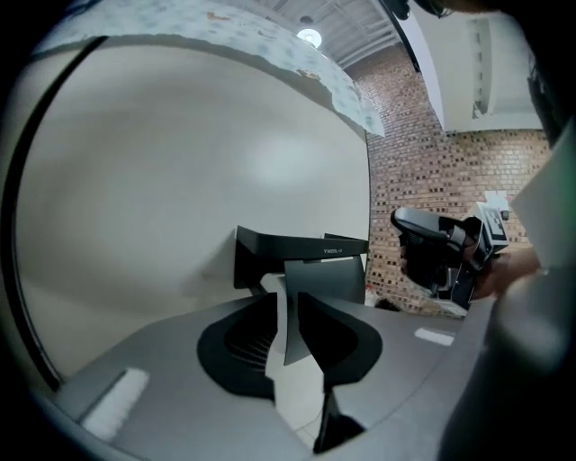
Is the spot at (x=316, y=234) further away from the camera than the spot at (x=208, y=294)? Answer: yes
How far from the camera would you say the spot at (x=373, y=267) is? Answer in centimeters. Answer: 176.3
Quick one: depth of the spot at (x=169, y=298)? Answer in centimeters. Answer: 13.7
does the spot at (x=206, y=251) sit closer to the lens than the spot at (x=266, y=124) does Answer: yes
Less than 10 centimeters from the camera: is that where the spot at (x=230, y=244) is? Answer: no
